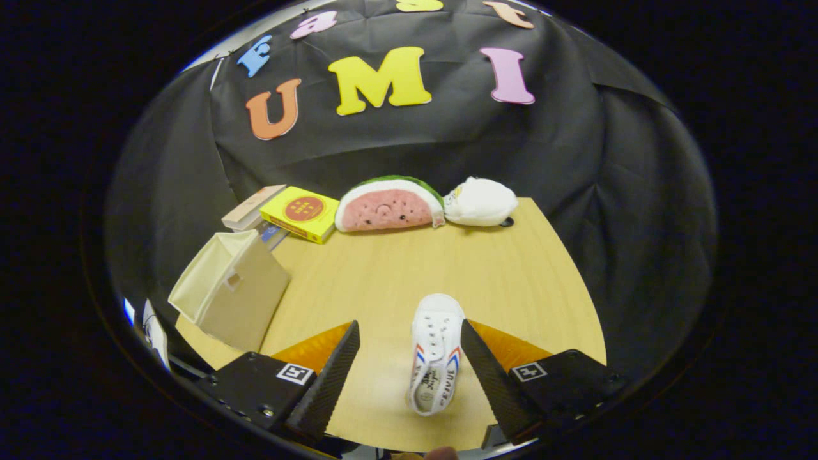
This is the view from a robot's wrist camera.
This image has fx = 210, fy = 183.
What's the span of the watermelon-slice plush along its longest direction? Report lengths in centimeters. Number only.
26.6
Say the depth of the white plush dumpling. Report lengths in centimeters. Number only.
46.5
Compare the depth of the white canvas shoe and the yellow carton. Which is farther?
yellow carton
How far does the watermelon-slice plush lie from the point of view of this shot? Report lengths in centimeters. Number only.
50.0
